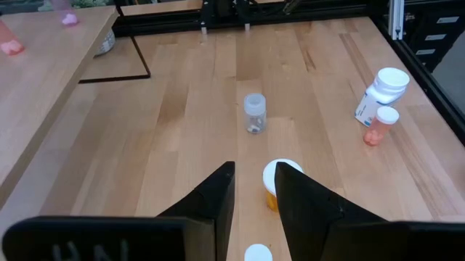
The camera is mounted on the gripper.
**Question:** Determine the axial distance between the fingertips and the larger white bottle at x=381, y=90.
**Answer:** 22.8 centimeters

